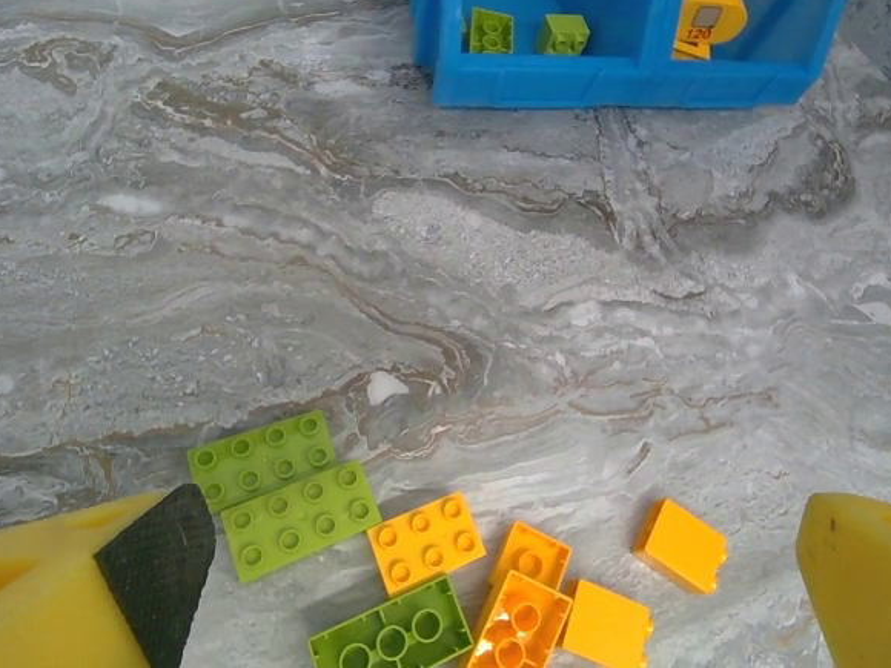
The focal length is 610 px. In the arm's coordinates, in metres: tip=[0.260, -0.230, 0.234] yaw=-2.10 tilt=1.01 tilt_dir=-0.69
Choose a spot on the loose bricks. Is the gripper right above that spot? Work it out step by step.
Loose bricks: pixel (429, 542)
Where the gripper would land: (386, 611)
Error right in the image: about 0.017 m
Error up in the image: about 0.028 m
Image right, in the arm's axes = (cos(yaw), sin(yaw)) = (cos(-2.10), sin(-2.10)) = (-0.505, -0.863)
Image up, in the arm's axes = (-sin(yaw), cos(yaw)) = (0.863, -0.505)
Move = error right * image right + error up * image up = 0.017 * (-0.505, -0.863) + 0.028 * (0.863, -0.505) = (0.016, -0.029) m
Target = tip + move = (0.260, -0.230) + (0.016, -0.029) = (0.276, -0.259) m
Distance to move = sqrt(0.016^2 + (-0.029)^2) = 0.033 m
Lined up (within 0.02 m)? 0.033 >= 0.02, so no
